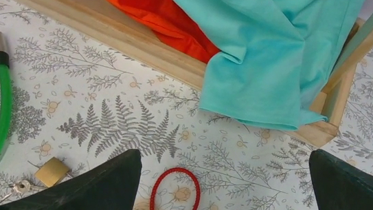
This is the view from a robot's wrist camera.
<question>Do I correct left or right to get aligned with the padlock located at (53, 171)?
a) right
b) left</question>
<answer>b) left</answer>
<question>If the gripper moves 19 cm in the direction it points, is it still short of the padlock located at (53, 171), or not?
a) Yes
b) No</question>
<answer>b) No</answer>
